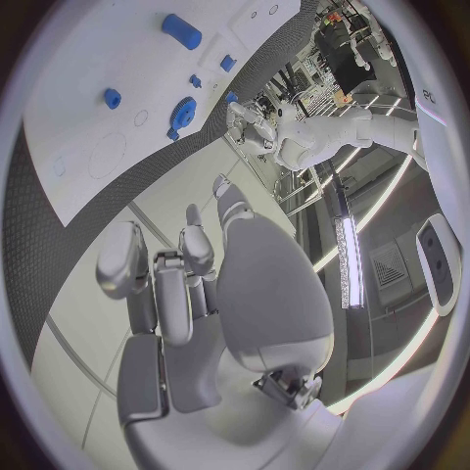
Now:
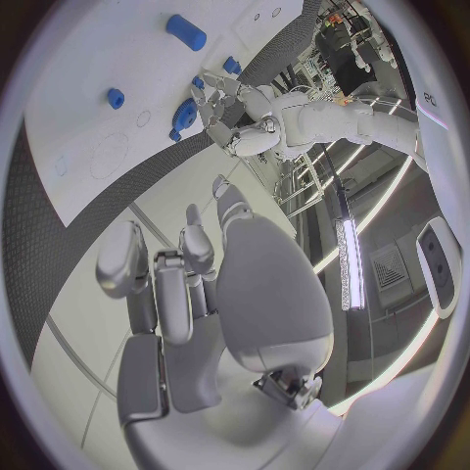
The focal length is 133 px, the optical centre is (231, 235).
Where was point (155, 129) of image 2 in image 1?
[152, 128]
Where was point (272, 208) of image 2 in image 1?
[272, 207]
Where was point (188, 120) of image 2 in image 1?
[186, 119]
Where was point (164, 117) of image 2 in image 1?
[161, 117]
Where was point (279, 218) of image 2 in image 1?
[279, 217]
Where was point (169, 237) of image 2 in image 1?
[169, 235]
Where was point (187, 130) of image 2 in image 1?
[185, 129]
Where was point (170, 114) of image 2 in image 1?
[168, 113]
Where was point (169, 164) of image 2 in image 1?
[168, 163]
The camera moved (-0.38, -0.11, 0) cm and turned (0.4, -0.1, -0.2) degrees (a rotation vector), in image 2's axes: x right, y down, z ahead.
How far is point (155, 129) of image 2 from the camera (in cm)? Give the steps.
Same point in image 1: (152, 128)
Lens distortion: too large to triangulate
Depth by eye ≈ 18.4 cm
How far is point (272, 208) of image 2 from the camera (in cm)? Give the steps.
Same point in image 1: (272, 207)
Lens distortion: too large to triangulate
Depth by eye ≈ 148.9 cm
